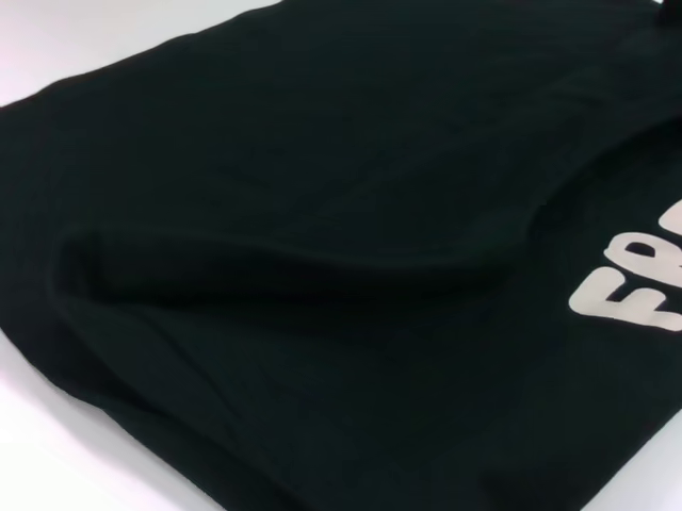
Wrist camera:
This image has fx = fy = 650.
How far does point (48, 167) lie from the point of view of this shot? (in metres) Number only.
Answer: 0.379
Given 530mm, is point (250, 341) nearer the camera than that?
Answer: yep
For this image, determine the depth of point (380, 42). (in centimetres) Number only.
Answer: 48.6
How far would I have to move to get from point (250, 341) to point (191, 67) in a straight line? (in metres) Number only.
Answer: 0.274
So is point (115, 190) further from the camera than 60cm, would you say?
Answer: nope
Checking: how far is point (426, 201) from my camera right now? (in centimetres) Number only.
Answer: 33.5
